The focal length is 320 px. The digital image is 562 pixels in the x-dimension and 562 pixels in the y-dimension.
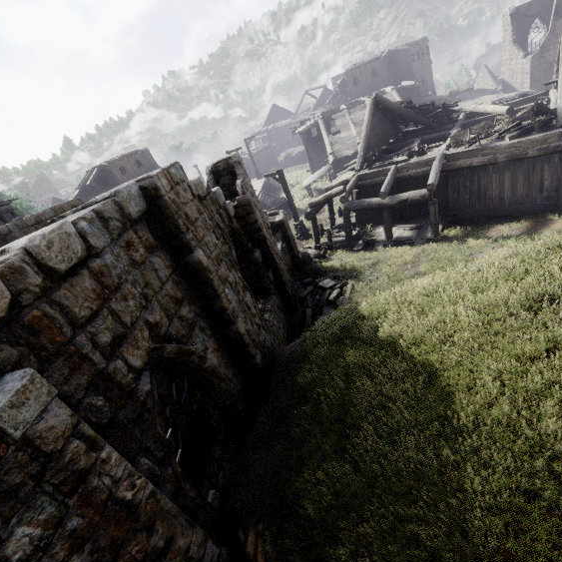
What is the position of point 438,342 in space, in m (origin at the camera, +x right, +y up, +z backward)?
(2.22, -0.87, -4.36)

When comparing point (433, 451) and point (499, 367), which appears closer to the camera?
point (433, 451)

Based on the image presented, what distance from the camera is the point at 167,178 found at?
5499 mm

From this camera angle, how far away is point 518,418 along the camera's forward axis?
3094 mm

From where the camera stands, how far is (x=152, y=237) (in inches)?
202

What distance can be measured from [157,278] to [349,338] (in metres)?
3.49

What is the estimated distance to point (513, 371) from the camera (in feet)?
11.5

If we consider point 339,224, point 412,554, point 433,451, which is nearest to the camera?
point 412,554

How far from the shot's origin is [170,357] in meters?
4.78

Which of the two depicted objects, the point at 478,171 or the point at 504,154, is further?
the point at 478,171

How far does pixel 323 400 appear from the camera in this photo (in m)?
4.78

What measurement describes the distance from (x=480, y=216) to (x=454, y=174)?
2504 millimetres

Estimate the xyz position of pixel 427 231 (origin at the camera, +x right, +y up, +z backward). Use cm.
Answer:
(750, 253, -1612)

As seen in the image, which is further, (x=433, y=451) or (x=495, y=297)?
(x=495, y=297)

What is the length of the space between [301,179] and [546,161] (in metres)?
26.4

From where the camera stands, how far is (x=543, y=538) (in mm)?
2376

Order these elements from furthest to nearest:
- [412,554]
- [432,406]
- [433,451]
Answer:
[432,406] → [433,451] → [412,554]

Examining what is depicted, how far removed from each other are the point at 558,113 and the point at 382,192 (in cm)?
758

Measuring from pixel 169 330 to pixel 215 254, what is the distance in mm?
2118

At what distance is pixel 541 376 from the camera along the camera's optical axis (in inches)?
132

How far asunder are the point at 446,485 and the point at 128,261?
4.55 meters

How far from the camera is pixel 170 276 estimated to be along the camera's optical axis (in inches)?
208

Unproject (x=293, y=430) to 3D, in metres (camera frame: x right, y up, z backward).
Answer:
(0.21, -2.34, -4.88)
